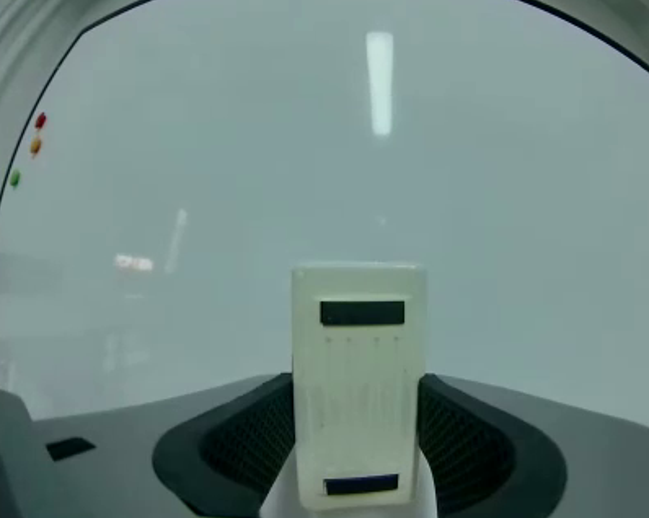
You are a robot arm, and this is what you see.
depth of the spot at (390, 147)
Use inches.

5.5in

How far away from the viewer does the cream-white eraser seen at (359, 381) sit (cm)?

8.4cm

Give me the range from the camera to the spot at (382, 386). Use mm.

84mm

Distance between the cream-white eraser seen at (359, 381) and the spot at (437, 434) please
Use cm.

3.4cm

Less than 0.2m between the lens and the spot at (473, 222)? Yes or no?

yes

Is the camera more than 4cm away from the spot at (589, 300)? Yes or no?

yes

